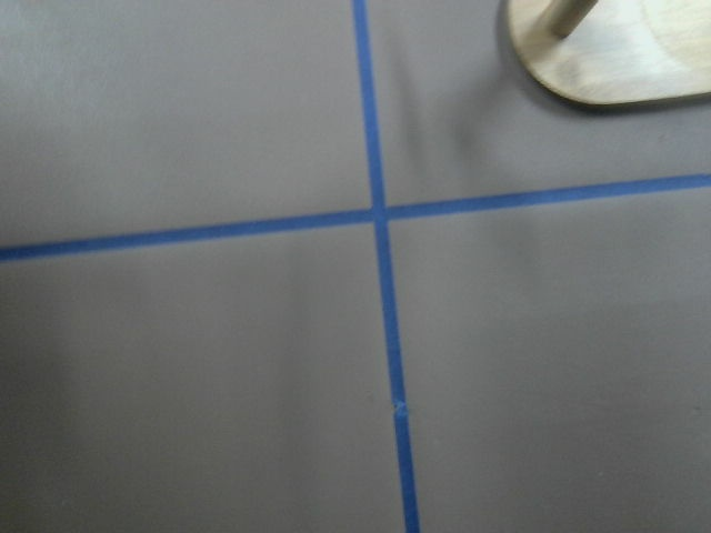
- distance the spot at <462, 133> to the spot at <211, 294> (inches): 8.2
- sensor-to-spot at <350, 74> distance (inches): 14.3
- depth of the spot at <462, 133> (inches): 14.3
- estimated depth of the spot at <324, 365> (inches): 13.9
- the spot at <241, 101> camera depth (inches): 14.2
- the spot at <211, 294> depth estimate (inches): 14.0
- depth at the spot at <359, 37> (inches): 14.4
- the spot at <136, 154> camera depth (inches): 14.1
